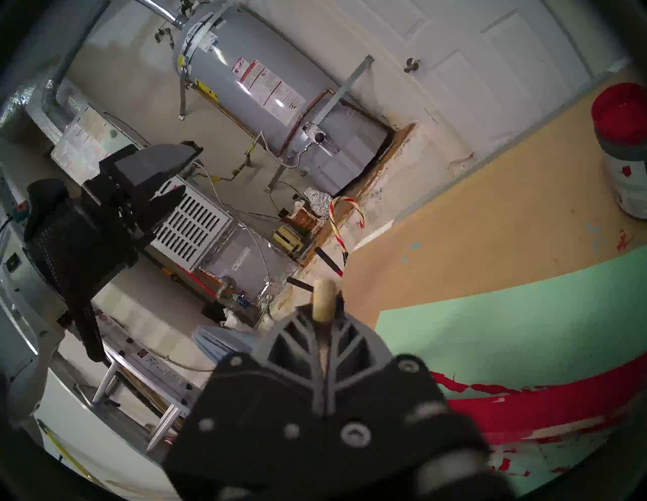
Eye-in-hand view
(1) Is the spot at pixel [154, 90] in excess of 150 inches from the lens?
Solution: nope
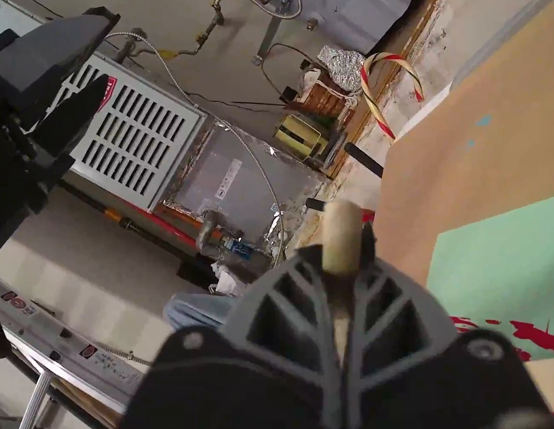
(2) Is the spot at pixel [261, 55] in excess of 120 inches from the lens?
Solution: nope
